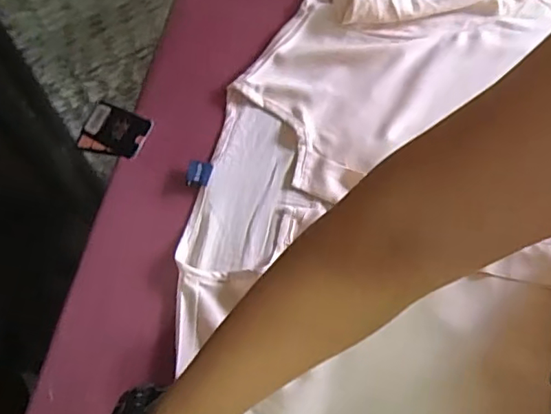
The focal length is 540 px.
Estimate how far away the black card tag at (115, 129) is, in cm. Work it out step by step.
Edge pixels: (84, 122), (142, 145)
True size ≈ 6.8 cm
Apparent size = √((142 - 84)² + (145 - 122)²) = 62 px
Distance = focal length · true size / apparent size = 540 · 6.8 / 62 = 59.2 cm
